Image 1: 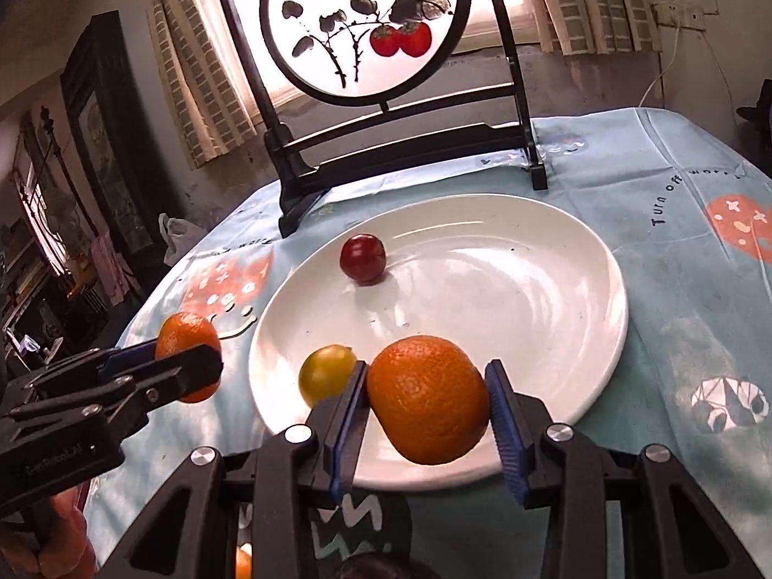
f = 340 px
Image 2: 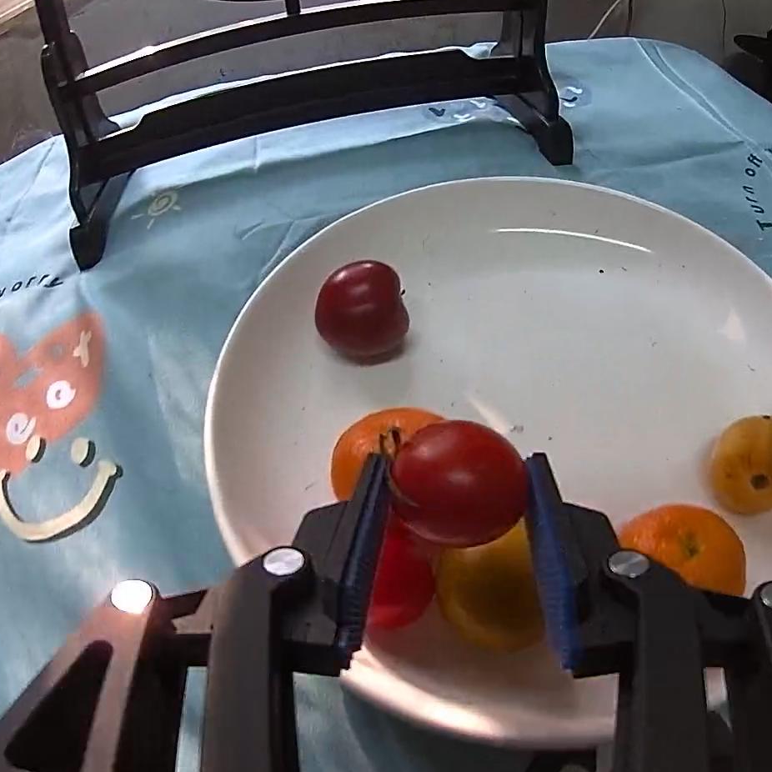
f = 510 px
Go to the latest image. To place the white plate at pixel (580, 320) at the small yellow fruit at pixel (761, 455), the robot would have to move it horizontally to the right in the image.
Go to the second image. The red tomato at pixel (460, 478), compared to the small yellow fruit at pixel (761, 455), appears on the left side in the image.
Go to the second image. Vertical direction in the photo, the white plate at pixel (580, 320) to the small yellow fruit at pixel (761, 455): down.
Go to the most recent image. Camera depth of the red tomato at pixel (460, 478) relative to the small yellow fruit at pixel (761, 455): closer.
